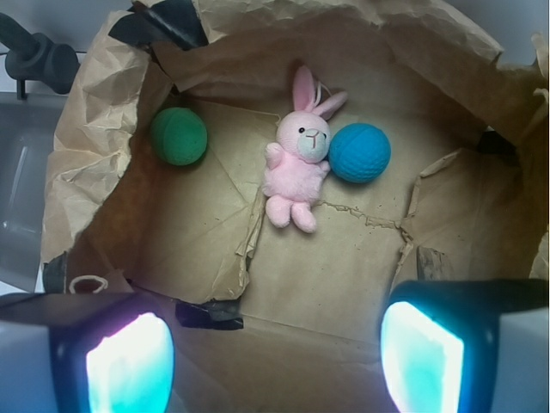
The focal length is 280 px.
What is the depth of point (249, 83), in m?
0.219
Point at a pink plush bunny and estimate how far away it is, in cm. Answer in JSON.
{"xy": [296, 169], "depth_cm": 18.6}
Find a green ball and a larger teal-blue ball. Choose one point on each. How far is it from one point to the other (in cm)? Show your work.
Green ball: pixel (178, 131), depth ≈ 19.7 cm
Larger teal-blue ball: pixel (359, 152), depth ≈ 18.3 cm
Gap in the image plane ≈ 12.4 cm
Depth gap = 19.7 − 18.3 = 1.4 cm
Straight-line distance = √(gap in the image plane² + depth gap²) = √(12.4² + 1.4²) = 12.5 cm
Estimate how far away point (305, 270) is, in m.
0.211
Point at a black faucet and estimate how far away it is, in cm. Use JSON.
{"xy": [35, 58], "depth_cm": 22.7}
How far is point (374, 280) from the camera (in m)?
0.206
